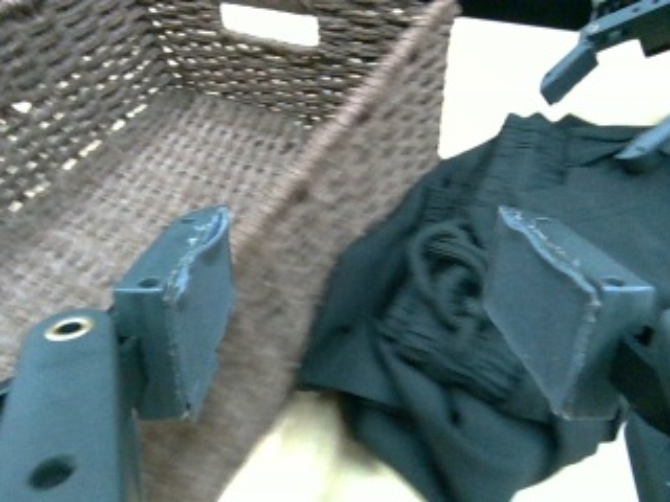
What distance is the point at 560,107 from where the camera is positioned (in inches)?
14.49

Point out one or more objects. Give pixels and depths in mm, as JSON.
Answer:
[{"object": "basket wall", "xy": [348, 170], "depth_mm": 198}]

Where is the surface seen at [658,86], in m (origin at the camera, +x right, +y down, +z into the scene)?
(0.267, -0.136, 0.375)

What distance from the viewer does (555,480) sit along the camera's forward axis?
0.664 ft

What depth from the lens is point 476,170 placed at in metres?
0.292

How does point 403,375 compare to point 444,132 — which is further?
point 444,132

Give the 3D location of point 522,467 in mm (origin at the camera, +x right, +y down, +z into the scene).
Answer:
(78, 91, 190)

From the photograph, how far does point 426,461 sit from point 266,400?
0.251 feet

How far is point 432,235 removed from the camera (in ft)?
0.808

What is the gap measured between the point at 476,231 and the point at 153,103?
30.6 cm

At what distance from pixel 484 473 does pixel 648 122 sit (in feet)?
1.008

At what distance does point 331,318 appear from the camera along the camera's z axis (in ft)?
0.724

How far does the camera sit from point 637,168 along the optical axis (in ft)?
0.856

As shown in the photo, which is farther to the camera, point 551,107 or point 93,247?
point 551,107

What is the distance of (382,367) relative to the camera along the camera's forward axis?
21.4 centimetres

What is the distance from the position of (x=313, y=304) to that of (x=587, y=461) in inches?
5.69

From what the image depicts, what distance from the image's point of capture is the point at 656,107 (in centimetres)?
35.9
